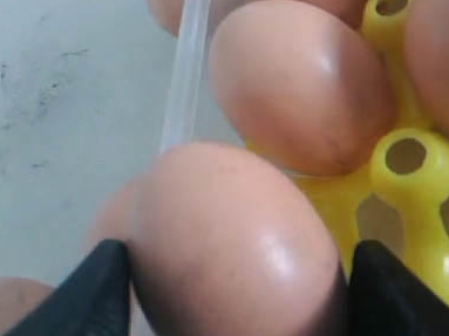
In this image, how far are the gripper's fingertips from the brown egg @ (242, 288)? Roughly 22 millimetres.
